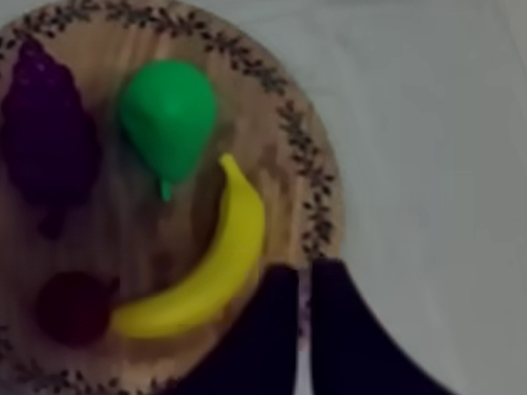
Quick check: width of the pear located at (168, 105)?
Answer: 6.2 centimetres
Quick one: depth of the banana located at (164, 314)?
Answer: 38.9 centimetres
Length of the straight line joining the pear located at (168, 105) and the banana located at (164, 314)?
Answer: 13.2 centimetres
